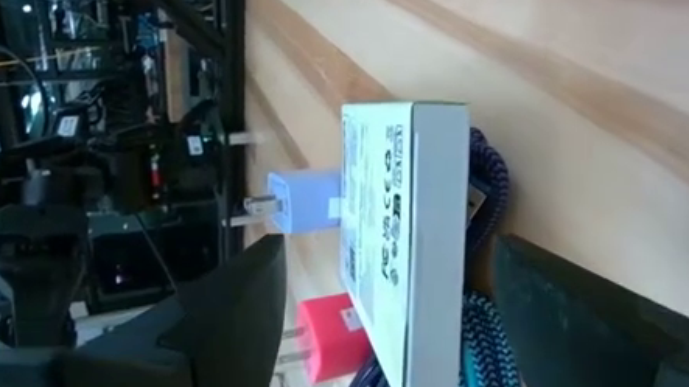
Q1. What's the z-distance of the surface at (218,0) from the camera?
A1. Roughly 15.3 in.

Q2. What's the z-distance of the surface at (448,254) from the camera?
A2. Roughly 4.6 in.

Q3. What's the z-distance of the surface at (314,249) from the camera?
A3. Roughly 11.8 in.

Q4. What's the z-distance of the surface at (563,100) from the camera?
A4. Roughly 4.4 in.

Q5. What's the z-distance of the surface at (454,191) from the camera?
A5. Roughly 4.5 in.

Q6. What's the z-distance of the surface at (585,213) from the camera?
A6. Roughly 4.4 in.

